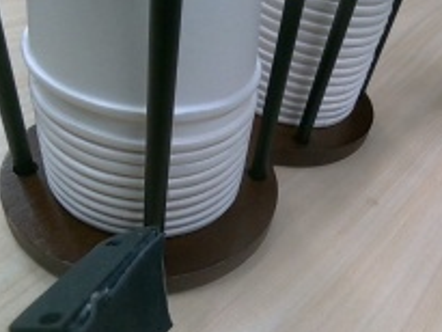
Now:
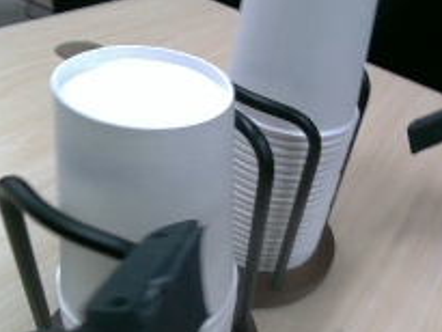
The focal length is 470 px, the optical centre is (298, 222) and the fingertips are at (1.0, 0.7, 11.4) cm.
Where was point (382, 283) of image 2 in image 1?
[427, 162]
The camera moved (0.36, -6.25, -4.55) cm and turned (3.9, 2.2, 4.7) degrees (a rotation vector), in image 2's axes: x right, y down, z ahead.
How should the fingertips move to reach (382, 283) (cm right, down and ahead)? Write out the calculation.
Same point in image 1: (427, 162)
Lens distortion: small
With the camera's turn undone = (427, 162) rotated by (-3.9, -2.2, -4.7) degrees = (403, 185)
Shift in y = 185 − 283 = -98 px
Pixels from centre = 185 − 222 = -37 px
Depth = (focal length × move down − pixels from centre × move ahead) / shift = (470 × (-6.25) − (-37) × (-4.55)) / (-98) = (-2937.5 − 168.35) / (-98) = -3105.85 / (-98) = 31.7 cm
Right of the camera = (x − centre x) × depth / focal length = (382 − 298) × 31.7 / 470 = 5.7 cm
Down from the camera = (y − centre y) × depth / focal length = (283 − 222) × 31.7 / 470 = 4.1 cm
From the fingertips = (right, down, depth) − fingertips = (5.7, 4.1, 31.7) − (1.0, 0.7, 11.4) = (4.7, 3.4, 20.3) cm
Would the fingertips close on that exact spot? no
